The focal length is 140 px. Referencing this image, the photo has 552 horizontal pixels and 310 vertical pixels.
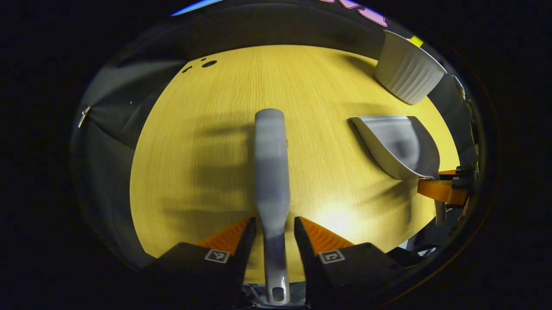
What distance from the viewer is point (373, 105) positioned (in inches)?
8.44

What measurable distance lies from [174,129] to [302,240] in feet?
0.939

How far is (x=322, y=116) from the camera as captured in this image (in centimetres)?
20.5

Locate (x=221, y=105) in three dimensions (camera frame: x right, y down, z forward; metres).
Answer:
(-0.098, -0.108, 0.222)

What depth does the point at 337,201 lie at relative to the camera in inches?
6.32

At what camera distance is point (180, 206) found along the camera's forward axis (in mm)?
162

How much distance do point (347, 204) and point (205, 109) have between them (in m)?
0.293

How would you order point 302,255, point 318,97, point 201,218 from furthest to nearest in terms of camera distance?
point 318,97
point 201,218
point 302,255

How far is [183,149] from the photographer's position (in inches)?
7.67

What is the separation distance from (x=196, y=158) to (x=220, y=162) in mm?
46

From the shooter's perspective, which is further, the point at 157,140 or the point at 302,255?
the point at 157,140

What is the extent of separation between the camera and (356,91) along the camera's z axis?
0.754 feet

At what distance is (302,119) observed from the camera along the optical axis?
203 millimetres

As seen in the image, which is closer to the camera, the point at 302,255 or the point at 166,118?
the point at 302,255

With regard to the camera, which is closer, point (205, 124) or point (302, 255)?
point (302, 255)

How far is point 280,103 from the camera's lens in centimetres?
21.4

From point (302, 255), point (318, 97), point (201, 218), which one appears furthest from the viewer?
point (318, 97)

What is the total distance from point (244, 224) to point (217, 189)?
79 millimetres

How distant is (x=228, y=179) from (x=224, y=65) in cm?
35.2

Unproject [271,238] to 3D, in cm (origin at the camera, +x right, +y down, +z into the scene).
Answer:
(-0.3, 8.5, 10.7)

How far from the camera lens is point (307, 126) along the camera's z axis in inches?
7.83

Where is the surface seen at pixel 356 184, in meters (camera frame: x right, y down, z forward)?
(0.114, 0.044, 0.167)

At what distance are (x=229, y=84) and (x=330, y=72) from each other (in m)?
0.241
